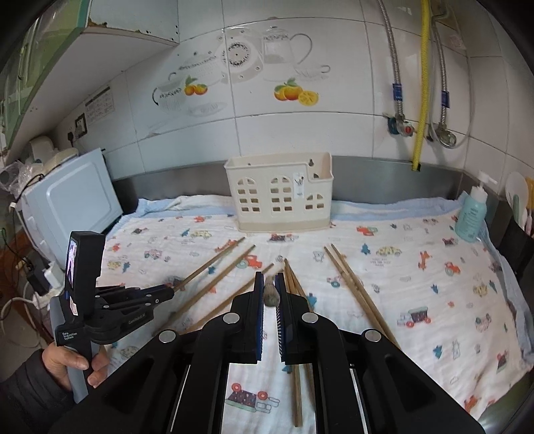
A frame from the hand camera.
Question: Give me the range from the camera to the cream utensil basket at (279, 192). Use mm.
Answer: 364mm or so.

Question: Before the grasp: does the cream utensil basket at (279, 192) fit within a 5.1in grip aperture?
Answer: No

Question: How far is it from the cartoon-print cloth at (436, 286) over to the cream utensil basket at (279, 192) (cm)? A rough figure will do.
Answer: Estimated: 32cm.

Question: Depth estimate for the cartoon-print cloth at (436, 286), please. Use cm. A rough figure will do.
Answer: It's roughly 24cm from the lens.

